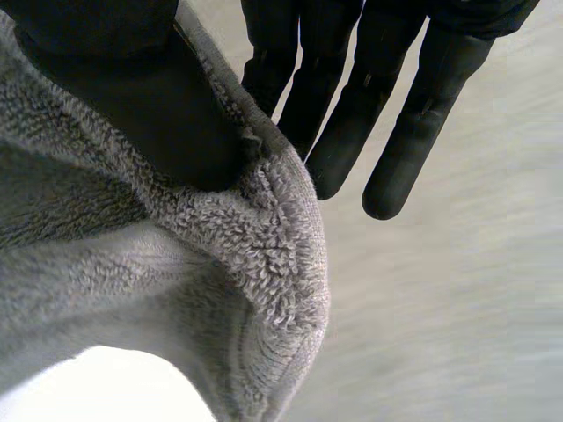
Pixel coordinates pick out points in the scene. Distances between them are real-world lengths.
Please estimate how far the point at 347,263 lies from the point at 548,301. 31.3 cm
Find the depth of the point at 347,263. 58.8 cm
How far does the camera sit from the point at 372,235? 57.4 cm
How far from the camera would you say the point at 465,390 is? 58.0 cm
